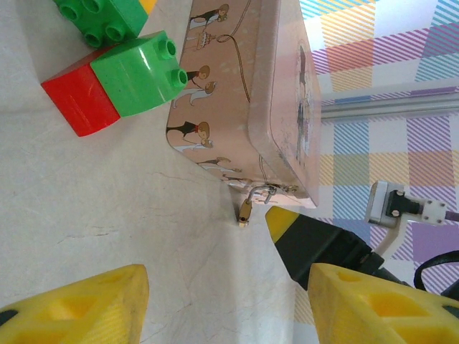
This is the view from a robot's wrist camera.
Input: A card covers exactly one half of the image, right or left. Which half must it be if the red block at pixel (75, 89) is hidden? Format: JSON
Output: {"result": "left"}
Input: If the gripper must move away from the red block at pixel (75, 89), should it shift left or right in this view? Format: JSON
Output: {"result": "right"}
